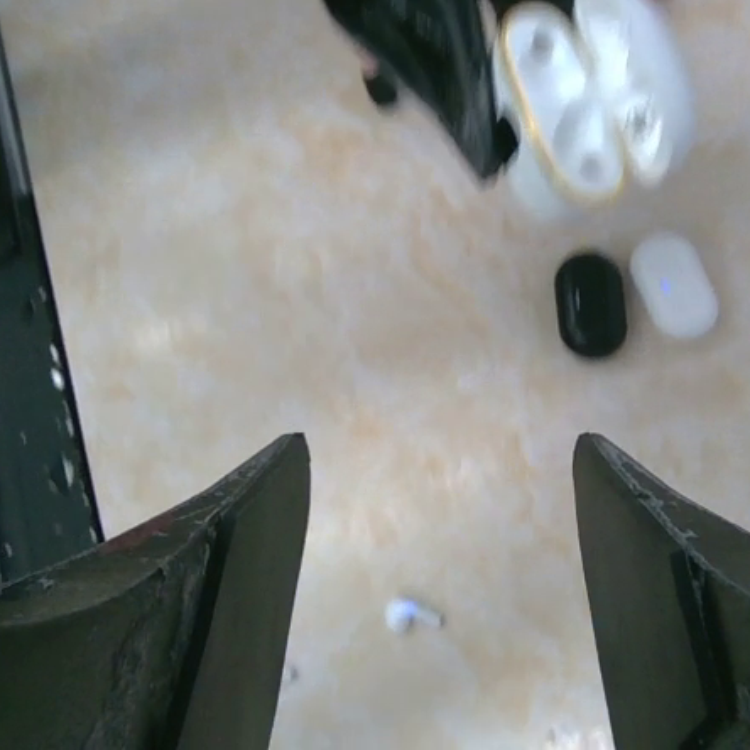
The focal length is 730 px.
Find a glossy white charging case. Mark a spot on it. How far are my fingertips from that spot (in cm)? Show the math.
Where the fingertips would meet: at (442, 450), depth ≈ 14.9 cm
Glossy white charging case: at (593, 81), depth ≈ 17.7 cm
Ahead = object depth − fingertip depth = 17.7 − 14.9 = 2.8 cm
Right of the fingertips ≈ 3.6 cm
Down from the fingertips ≈ -8.5 cm
Total distance = √(ahead² + right² + down²) = √(2.8² + 3.6² + (-8.5)²) = 9.6 cm
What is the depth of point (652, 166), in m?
0.179
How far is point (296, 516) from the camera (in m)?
0.133
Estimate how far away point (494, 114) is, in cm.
19.0
